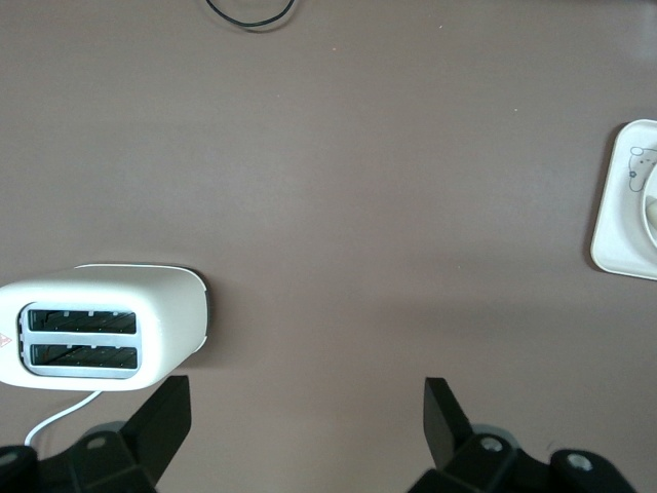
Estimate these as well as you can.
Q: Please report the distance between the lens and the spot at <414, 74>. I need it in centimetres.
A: 57.3
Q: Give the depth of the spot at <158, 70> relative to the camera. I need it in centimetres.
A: 58.3
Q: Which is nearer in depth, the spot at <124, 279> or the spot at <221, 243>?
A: spot at <124, 279>
